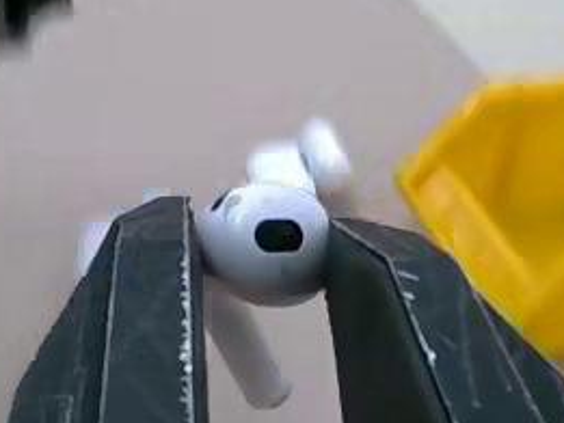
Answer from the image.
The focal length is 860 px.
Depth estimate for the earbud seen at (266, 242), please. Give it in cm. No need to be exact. 10 centimeters
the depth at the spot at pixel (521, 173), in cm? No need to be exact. 42 centimeters
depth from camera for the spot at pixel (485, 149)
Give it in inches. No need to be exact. 16 inches
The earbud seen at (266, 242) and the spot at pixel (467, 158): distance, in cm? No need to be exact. 32 centimeters
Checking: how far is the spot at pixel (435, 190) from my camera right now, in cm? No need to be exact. 40 centimeters
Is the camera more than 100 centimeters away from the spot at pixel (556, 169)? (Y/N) N
